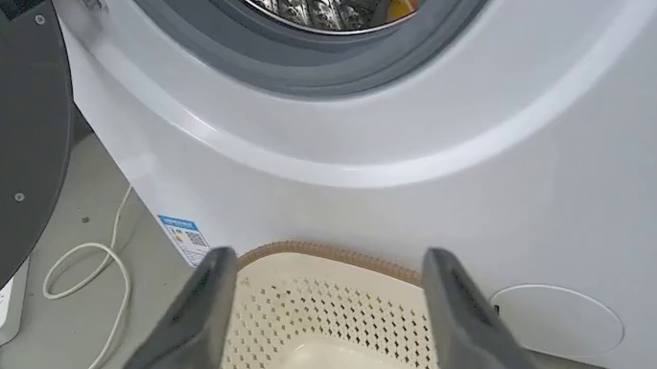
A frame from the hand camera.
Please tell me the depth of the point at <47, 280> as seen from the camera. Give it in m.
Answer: Somewhere near 0.83 m.
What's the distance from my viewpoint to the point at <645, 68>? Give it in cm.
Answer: Somewhere near 26 cm.
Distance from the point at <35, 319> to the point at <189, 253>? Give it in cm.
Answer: I'd say 34 cm.
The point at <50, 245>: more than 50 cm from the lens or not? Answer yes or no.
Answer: yes
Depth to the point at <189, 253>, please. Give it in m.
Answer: 0.67 m.
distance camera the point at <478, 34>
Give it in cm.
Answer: Looks like 31 cm.
